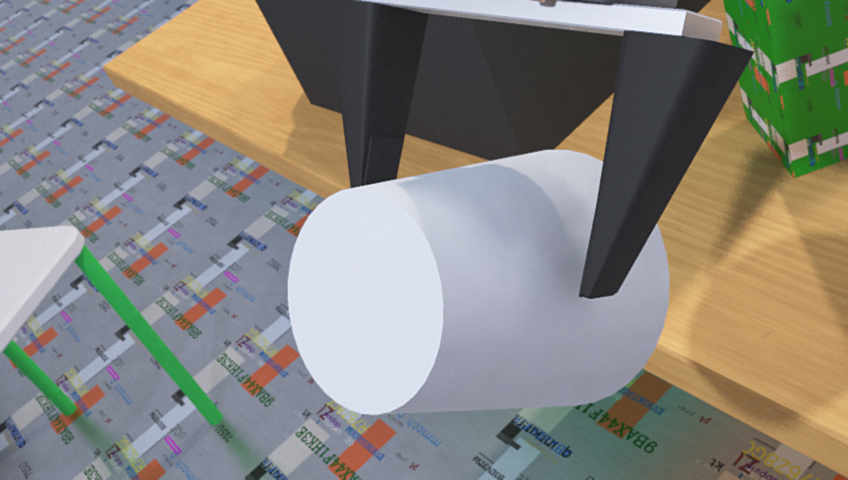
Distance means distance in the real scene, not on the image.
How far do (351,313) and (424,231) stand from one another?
0.106 feet

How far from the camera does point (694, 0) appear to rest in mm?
654

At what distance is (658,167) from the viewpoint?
209 mm

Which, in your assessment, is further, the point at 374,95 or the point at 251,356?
the point at 251,356

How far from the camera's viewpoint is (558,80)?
1.927 ft

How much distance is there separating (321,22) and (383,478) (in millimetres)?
920

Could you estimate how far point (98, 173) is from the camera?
2.620 metres

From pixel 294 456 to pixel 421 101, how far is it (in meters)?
1.020

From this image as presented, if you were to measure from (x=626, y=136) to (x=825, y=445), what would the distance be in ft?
0.813

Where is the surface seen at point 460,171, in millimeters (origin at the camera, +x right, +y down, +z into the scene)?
(10, -18, 247)

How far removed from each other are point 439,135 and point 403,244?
44.0 centimetres

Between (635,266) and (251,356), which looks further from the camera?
(251,356)

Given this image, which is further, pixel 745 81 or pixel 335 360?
pixel 745 81

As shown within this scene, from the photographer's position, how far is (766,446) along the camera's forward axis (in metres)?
1.218

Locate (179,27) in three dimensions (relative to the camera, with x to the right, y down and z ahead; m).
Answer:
(-0.279, -0.242, 1.046)

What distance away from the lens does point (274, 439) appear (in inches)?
61.77

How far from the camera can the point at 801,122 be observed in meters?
0.479

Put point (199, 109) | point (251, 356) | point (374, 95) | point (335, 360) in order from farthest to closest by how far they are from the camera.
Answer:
point (251, 356)
point (199, 109)
point (374, 95)
point (335, 360)

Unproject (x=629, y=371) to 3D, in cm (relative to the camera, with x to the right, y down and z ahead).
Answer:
(5.9, 3.8, 26.5)

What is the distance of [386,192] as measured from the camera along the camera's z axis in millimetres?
221

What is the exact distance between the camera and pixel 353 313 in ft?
0.752

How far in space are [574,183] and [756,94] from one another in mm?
300

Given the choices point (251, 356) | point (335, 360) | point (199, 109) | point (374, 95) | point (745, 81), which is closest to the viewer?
point (335, 360)
